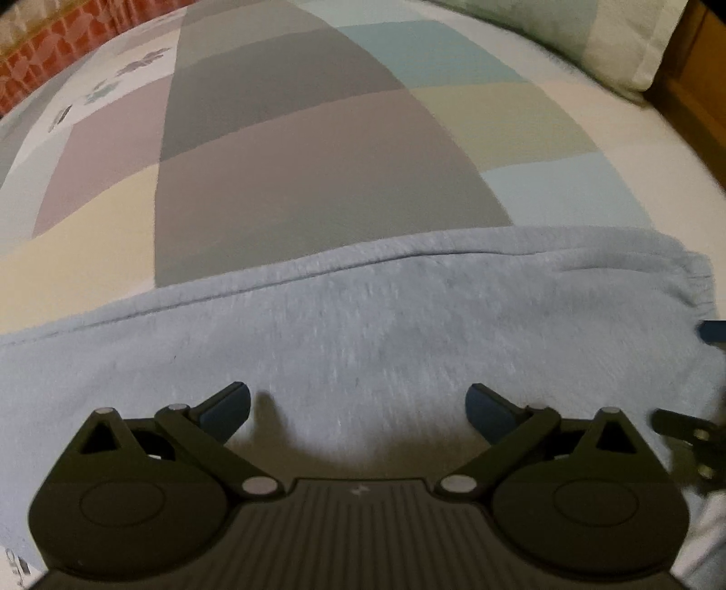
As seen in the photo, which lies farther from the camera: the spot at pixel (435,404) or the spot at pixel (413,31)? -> the spot at pixel (413,31)
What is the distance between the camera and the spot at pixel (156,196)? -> 0.216 m
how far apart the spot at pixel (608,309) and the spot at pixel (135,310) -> 0.296 m
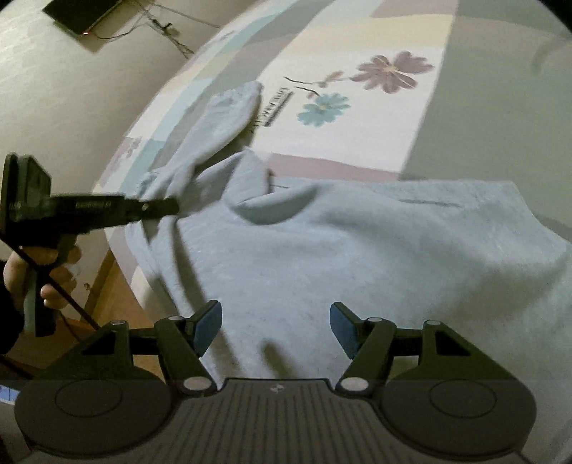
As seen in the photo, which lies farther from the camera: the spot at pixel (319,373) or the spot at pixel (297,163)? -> the spot at pixel (297,163)
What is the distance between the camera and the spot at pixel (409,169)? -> 0.215 m
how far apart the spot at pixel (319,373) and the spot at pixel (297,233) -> 0.126 m
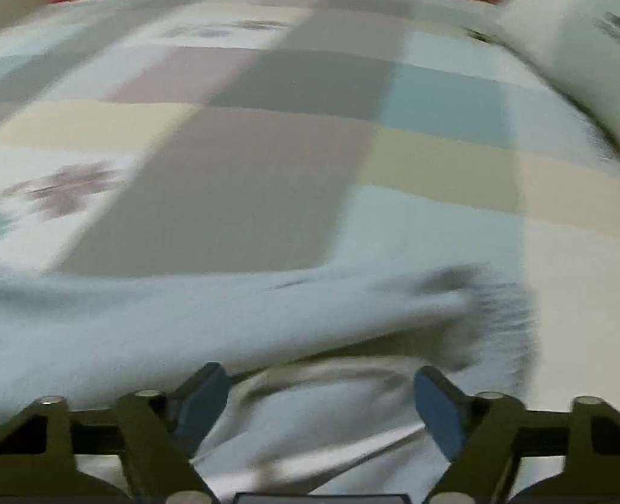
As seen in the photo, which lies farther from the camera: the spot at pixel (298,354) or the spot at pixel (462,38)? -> the spot at pixel (462,38)
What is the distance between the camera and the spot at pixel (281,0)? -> 1.040 m
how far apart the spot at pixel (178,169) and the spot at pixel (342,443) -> 0.347 m
